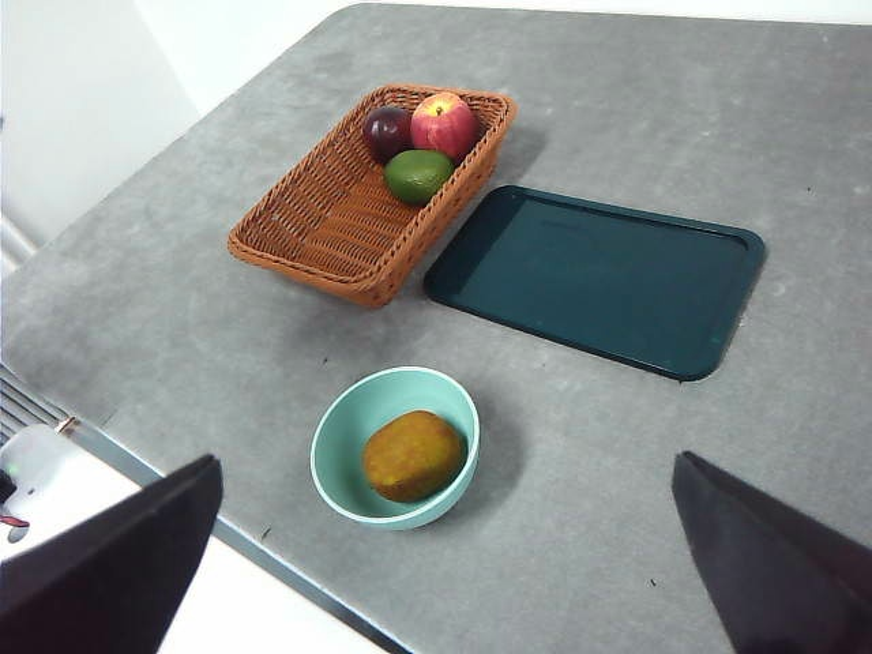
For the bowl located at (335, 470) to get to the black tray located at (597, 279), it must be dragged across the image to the right.
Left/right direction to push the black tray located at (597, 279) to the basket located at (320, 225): left.
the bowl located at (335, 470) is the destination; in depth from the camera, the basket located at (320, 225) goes closer
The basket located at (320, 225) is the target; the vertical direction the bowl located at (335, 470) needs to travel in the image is up.
